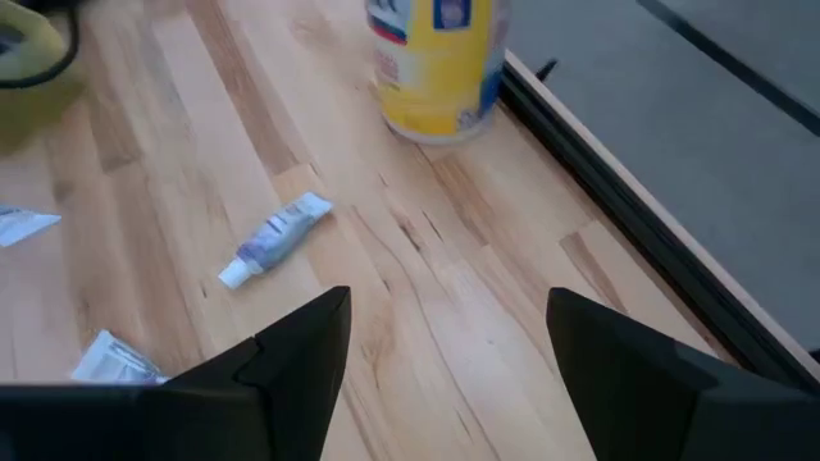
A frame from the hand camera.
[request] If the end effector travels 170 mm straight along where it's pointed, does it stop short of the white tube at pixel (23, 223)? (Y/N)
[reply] Y
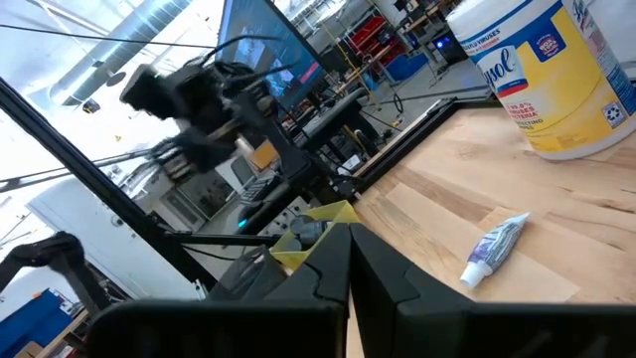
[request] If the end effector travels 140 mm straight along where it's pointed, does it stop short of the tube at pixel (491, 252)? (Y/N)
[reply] Y
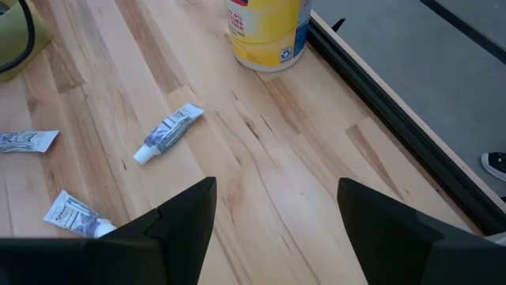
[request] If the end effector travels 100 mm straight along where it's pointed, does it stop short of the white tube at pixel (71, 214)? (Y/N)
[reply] Y
